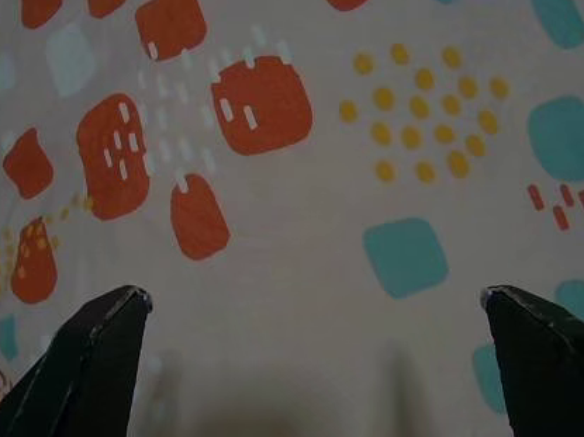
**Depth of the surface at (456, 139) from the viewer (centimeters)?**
20.3 cm.

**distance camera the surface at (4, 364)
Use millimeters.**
237 mm.

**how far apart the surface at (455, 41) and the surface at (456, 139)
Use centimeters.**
3.8 cm.

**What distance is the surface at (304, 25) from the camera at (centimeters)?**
21.3 cm.

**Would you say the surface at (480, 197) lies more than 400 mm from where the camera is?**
Nope.

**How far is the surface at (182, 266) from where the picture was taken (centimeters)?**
20.5 cm.

